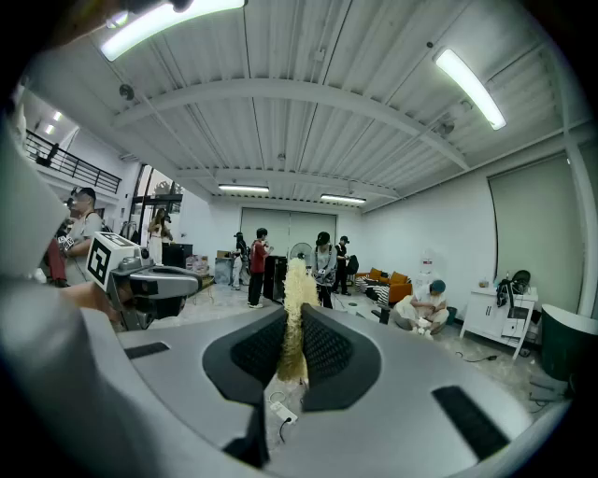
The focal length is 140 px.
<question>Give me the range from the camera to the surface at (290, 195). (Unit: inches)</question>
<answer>Somewhere near 172.6 in.</answer>
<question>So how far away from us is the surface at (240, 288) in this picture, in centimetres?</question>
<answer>Looks like 368.6 cm.</answer>
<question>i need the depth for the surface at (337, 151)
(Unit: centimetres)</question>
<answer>209.7 cm, roughly.</answer>
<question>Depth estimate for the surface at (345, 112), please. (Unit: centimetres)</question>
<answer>Maybe 130.6 cm.</answer>
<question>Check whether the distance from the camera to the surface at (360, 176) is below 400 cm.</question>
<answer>Yes</answer>
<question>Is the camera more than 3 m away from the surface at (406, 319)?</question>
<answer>No</answer>
